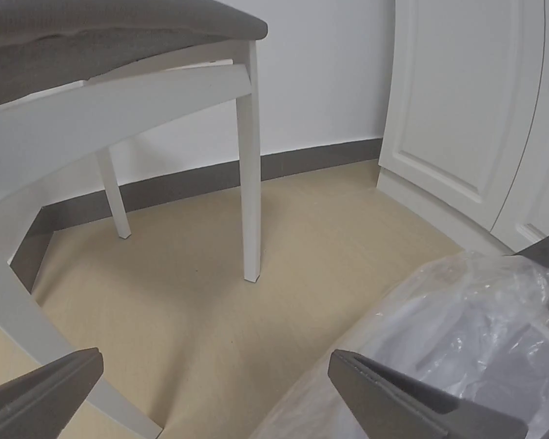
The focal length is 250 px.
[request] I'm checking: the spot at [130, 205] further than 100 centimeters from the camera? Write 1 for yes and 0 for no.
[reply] 0
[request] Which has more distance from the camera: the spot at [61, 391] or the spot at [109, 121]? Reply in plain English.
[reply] Out of the spot at [109, 121] and the spot at [61, 391], the one further from the camera is the spot at [109, 121].
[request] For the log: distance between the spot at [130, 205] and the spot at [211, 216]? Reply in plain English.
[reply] As the crow flies, the spot at [130, 205] to the spot at [211, 216] is 26.3 centimeters.
